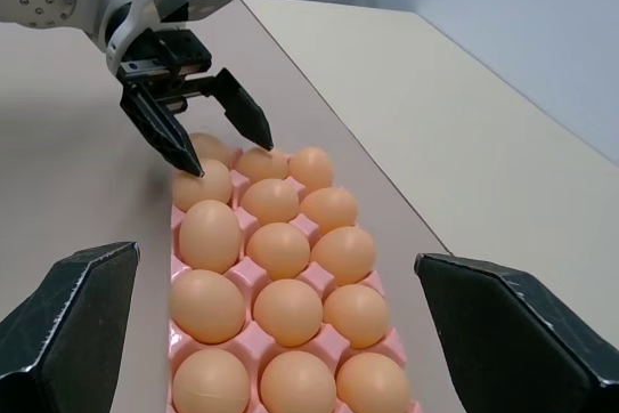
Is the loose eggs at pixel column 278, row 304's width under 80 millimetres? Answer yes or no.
yes
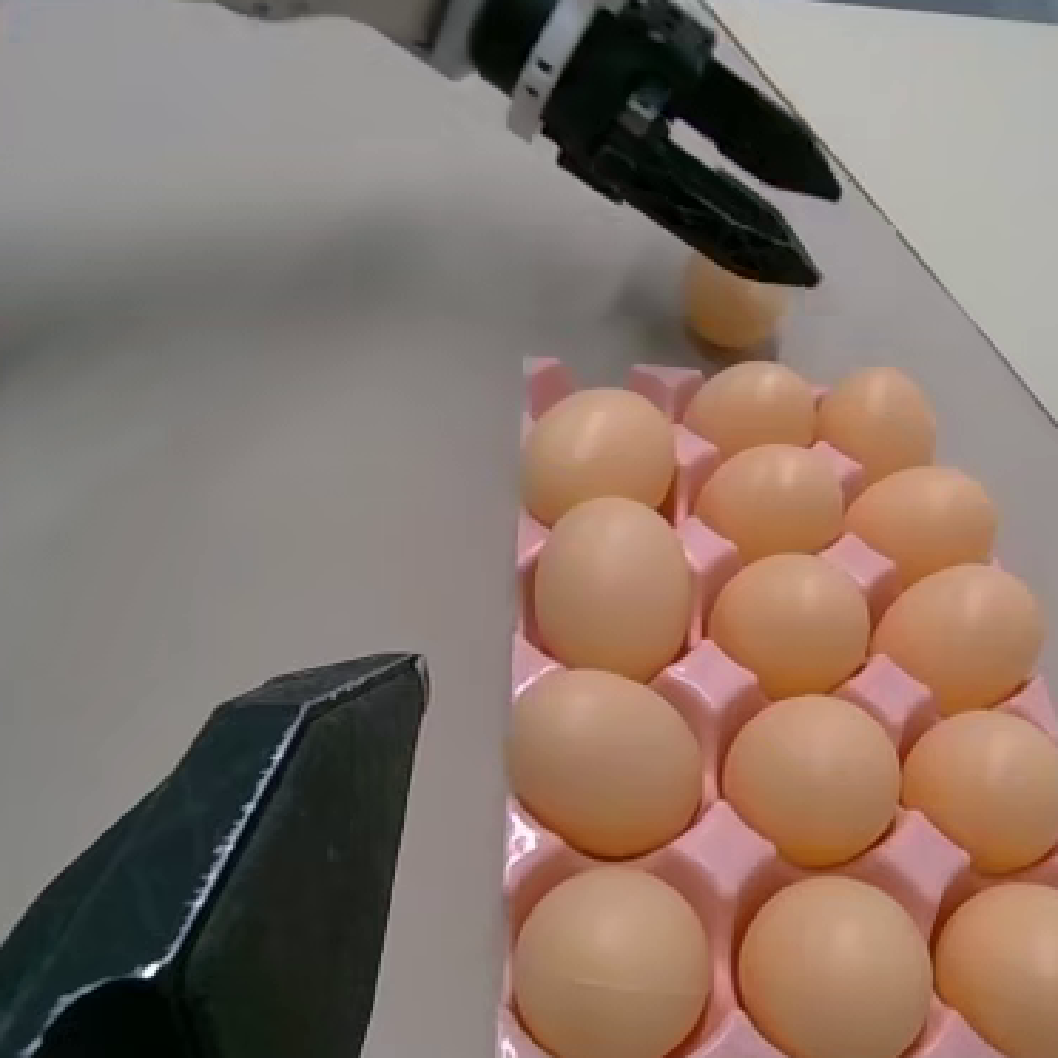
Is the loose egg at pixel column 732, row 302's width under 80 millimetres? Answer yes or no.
yes
